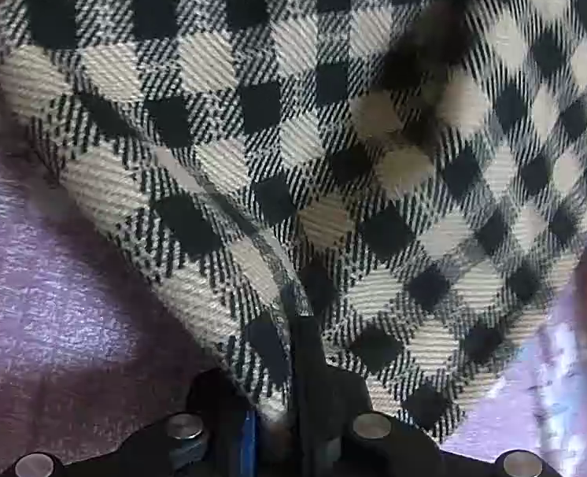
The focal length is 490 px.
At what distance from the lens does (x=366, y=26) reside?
5.13 inches

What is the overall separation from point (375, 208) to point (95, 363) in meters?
0.085

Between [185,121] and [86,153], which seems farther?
[185,121]

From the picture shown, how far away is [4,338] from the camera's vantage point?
0.337 feet

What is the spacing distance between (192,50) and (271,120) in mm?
30

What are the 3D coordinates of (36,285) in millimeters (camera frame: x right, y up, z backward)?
(-65, -13, -111)

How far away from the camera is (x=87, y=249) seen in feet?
0.397

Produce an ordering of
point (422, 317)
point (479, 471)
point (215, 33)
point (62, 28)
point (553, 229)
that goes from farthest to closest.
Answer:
point (553, 229), point (422, 317), point (215, 33), point (62, 28), point (479, 471)

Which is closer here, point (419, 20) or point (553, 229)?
point (419, 20)

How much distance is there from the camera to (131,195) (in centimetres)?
9.2

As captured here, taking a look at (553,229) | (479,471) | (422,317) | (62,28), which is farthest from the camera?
(553,229)

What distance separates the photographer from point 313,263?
0.132 meters

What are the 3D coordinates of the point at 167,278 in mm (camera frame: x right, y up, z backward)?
(-25, -8, -92)

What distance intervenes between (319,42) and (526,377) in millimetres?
170

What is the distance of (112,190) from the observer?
91 millimetres

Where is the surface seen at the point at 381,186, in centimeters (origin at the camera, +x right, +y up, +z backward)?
(2.4, 1.4, -13.2)

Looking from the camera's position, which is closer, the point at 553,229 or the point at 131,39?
the point at 131,39

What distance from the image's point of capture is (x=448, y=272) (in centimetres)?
13.7

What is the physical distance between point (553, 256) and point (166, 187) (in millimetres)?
134

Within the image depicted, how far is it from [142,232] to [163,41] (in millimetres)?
49

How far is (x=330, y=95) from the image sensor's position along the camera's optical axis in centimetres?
13.5

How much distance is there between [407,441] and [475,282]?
3.10 inches

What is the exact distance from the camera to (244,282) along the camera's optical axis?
0.101 metres
